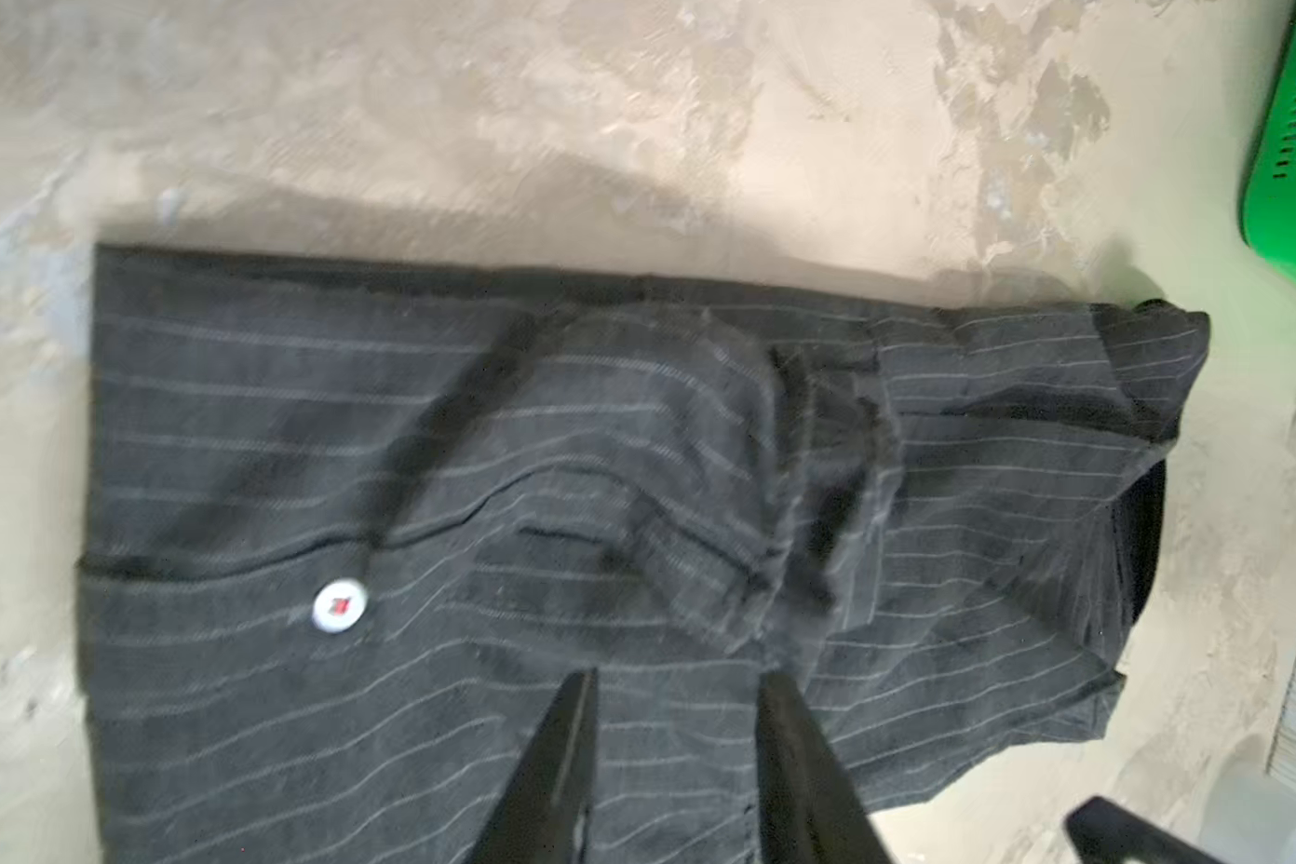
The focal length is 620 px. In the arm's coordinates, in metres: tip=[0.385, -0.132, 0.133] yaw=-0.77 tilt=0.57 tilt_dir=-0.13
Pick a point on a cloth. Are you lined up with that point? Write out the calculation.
Cloth: pixel (686, 486)
Going straight down, the gripper lands at: (524, 506)
Offset right in the image ≈ 0.036 m
Offset up in the image ≈ 0.009 m
Image right, in the arm's axes = (cos(yaw), sin(yaw)) = (cos(-0.77), sin(-0.77)) = (0.718, -0.696)
Image up, in the arm's axes = (-sin(yaw), cos(yaw)) = (0.696, 0.718)
Move = offset right × image right + offset up × image up = 0.036 × (0.718, -0.696) + 0.009 × (0.696, 0.718) = (0.032, -0.019) m
New position = tip + move = (0.385, -0.132) + (0.032, -0.019) = (0.417, -0.151) m
Distance to move = √(0.032² + (-0.019)²) = 0.037 m
Lined up (within 0.02 m)? 0.037 ≥ 0.02, so no
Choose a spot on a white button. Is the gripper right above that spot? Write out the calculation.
White button: pixel (338, 606)
Going straight down, the gripper lands at: (524, 506)
Offset right in the image ≈ -0.046 m
Offset up in the image ≈ -0.018 m
Image right, in the arm's axes = (cos(yaw), sin(yaw)) = (cos(-0.77), sin(-0.77)) = (0.718, -0.696)
Image up, in the arm's axes = (-sin(yaw), cos(yaw)) = (0.696, 0.718)
Move = offset right × image right + offset up × image up = -0.046 × (0.718, -0.696) + (-0.018) × (0.696, 0.718) = (-0.046, 0.019) m
New position = tip + move = (0.385, -0.132) + (-0.046, 0.019) = (0.339, -0.113) m
Distance to move = √((-0.046)² + 0.019²) = 0.050 m
Lined up (within 0.02 m)? 0.050 ≥ 0.02, so no
